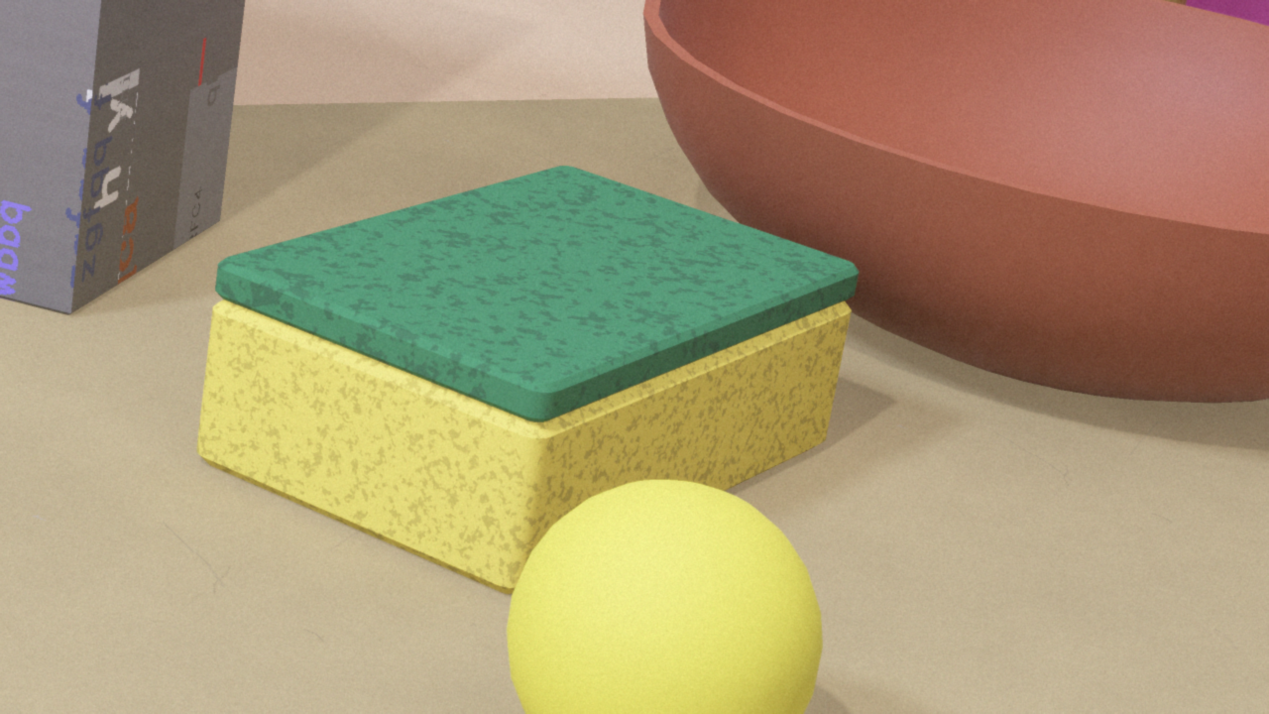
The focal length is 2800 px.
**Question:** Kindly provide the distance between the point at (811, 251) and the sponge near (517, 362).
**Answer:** approx 8.8 centimetres

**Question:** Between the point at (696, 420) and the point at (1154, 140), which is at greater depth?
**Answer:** Looks like the point at (1154, 140).

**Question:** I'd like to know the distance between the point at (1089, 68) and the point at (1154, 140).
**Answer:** The distance is about 2.3 centimetres.

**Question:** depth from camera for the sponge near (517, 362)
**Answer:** That's 39.8 centimetres.

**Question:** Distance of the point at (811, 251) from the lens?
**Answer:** 47.0 centimetres from the camera.

